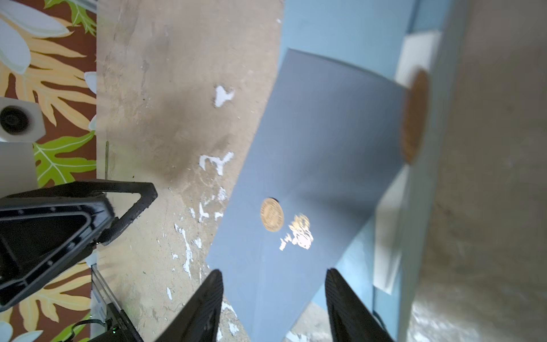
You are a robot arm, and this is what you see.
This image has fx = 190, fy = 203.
<question>Report the depth difference of the surface at 243,73 with respect to the surface at 368,280.</question>
<answer>approximately 2.6 in</answer>
<question>Where along the depth axis is the surface at 346,194, counting from the camera?</question>
<answer>approximately 5.0 in</answer>
<question>How far does the surface at 173,33 lie from the point of view of this shot?</question>
<answer>approximately 10.5 in</answer>
<question>I want to know how far the surface at 107,310 is from the camera.</question>
<answer>approximately 17.9 in</answer>
<question>What's the distance between the surface at 243,73 and the surface at 476,15?</question>
<answer>approximately 6.2 in</answer>
<question>Hey, which is nearer the camera, the surface at 103,287 or the surface at 476,15?</question>
<answer>the surface at 476,15</answer>
